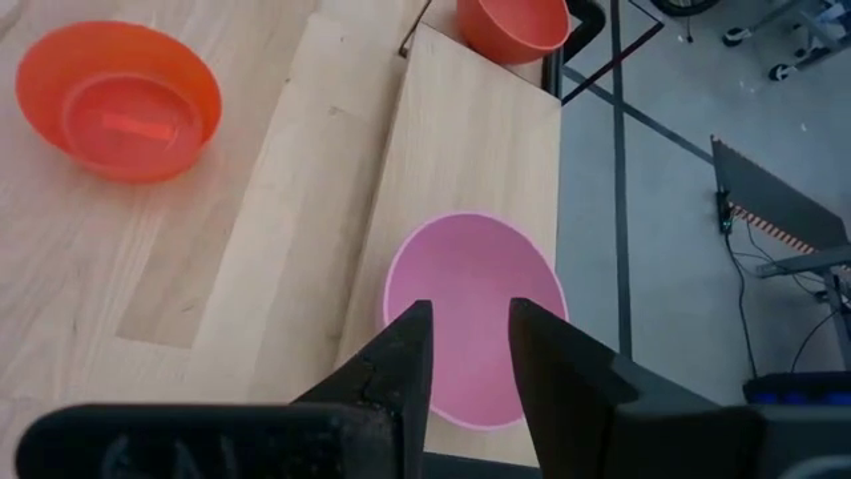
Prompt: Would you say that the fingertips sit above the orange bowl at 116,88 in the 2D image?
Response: no

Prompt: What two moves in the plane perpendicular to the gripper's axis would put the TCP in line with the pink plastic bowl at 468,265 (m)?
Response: right: 0.022 m, down: 0.082 m

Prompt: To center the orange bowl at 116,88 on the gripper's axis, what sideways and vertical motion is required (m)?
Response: left: 0.256 m, up: 0.052 m

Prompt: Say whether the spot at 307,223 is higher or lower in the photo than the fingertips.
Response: higher

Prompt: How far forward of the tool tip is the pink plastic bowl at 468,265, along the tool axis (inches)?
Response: about 8.7 in

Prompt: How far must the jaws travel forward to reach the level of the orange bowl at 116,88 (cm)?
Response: about 25.9 cm

